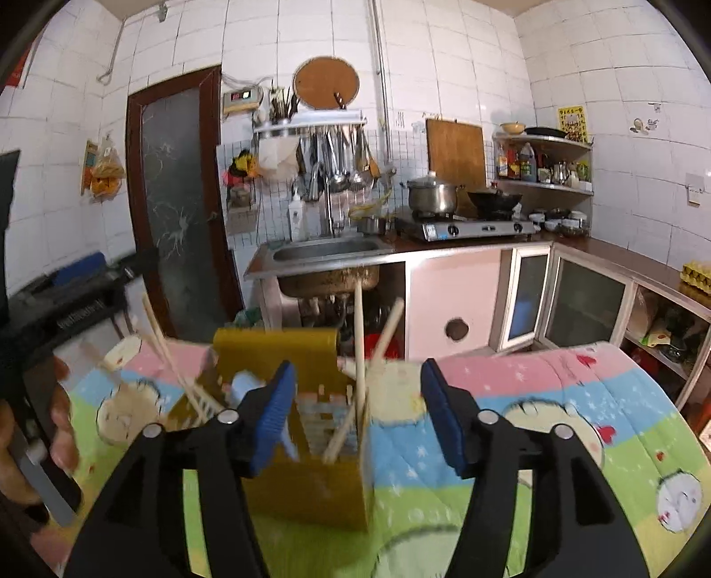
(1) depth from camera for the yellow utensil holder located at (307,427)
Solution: 21.9 centimeters
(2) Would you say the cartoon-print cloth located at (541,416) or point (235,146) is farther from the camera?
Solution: point (235,146)
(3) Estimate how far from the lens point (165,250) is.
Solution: 132.0 centimeters
